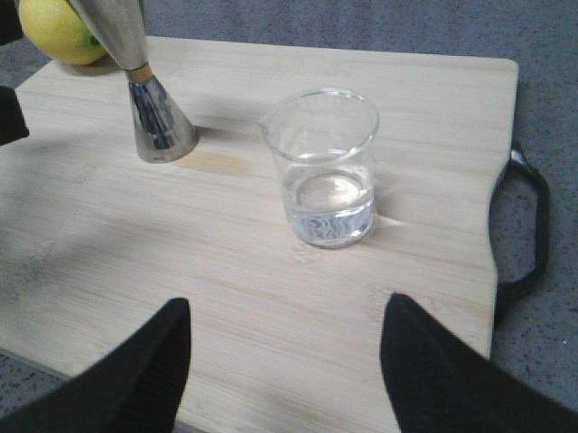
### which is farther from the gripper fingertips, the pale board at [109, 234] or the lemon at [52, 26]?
the lemon

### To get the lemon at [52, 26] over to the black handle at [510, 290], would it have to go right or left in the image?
right

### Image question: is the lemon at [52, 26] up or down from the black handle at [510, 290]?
up

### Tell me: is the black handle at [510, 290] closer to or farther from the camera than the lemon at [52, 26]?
closer

